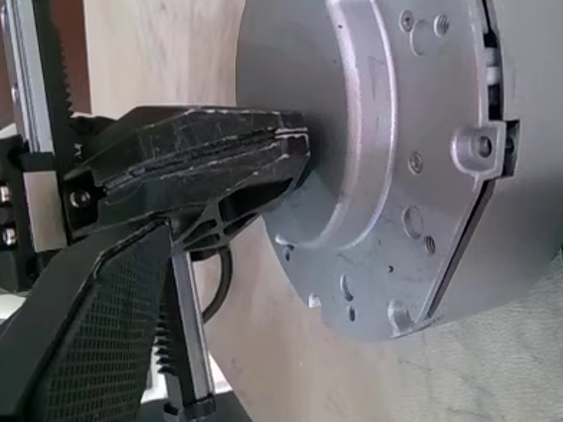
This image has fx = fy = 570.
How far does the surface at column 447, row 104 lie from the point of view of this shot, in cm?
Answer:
8.3 cm
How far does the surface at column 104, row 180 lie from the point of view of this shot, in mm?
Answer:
125 mm
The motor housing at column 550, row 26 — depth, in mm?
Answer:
79 mm
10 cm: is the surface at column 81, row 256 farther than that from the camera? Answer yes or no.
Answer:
no
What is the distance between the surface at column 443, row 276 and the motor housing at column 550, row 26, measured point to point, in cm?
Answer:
4.1 cm
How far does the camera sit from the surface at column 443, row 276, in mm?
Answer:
90 mm
